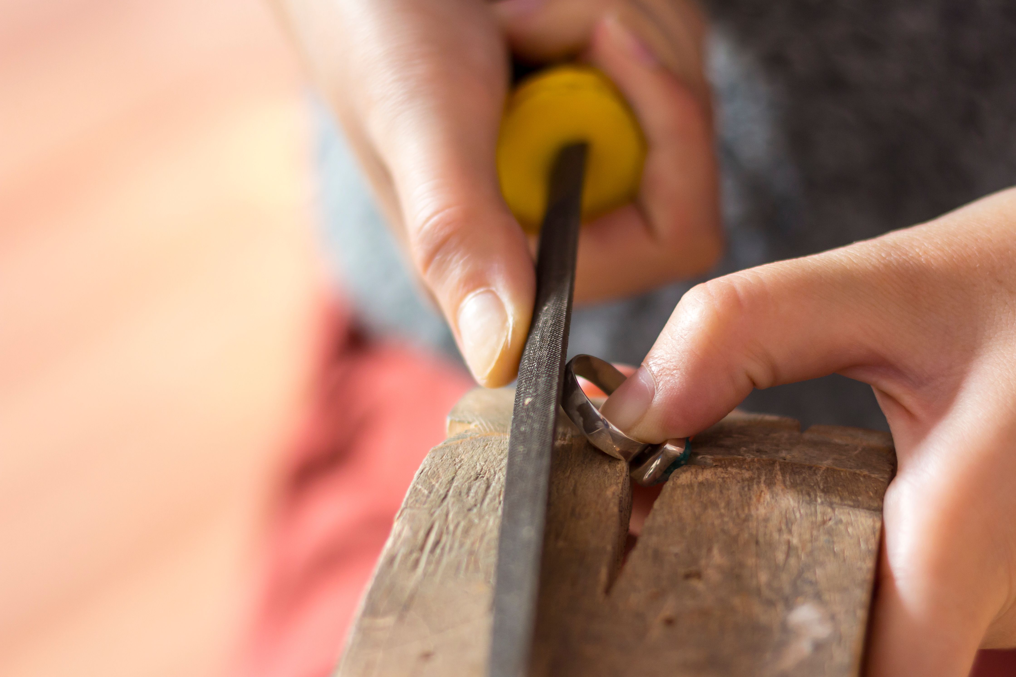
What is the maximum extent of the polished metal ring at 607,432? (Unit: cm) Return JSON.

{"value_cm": 2.1}

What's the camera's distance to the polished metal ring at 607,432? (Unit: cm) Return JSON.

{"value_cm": 13.7}

